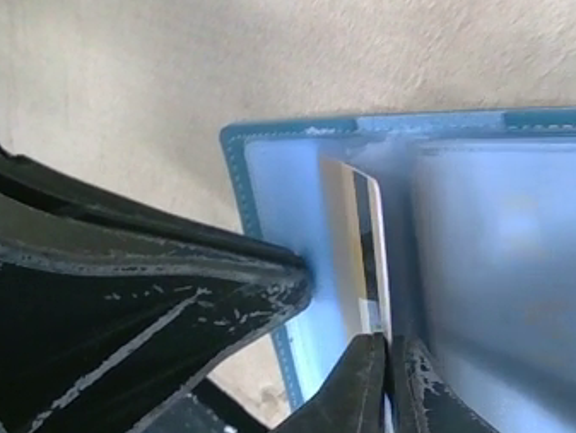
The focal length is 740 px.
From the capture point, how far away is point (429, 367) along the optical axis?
11.8cm

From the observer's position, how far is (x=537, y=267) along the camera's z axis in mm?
140

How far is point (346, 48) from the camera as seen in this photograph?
0.564ft

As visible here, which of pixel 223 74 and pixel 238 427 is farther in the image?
pixel 238 427

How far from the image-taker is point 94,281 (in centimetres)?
16.5

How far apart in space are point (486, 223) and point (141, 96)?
0.489 feet

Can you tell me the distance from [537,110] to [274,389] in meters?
0.157

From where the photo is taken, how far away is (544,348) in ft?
0.474

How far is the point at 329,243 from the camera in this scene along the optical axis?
19.2 cm

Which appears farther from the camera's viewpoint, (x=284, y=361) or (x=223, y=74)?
(x=284, y=361)

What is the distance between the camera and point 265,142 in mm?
205

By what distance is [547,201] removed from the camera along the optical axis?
13.3cm

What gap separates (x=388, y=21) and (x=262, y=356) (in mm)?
138

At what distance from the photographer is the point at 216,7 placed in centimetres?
20.6

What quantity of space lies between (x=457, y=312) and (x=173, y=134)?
0.125 metres

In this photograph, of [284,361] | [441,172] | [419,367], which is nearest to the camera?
[419,367]

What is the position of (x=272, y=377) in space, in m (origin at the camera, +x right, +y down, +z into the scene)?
(-0.004, 0.055, 0.258)

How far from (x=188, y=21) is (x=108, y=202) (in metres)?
0.070

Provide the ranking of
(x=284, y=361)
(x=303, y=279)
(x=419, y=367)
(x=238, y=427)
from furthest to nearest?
(x=238, y=427) → (x=284, y=361) → (x=303, y=279) → (x=419, y=367)

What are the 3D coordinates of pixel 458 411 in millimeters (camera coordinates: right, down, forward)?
(23, 26, 96)

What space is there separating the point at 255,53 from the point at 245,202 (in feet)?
0.147

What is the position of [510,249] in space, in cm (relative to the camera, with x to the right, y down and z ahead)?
(4.4, 0.6, 14.3)

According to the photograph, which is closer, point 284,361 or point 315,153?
point 315,153
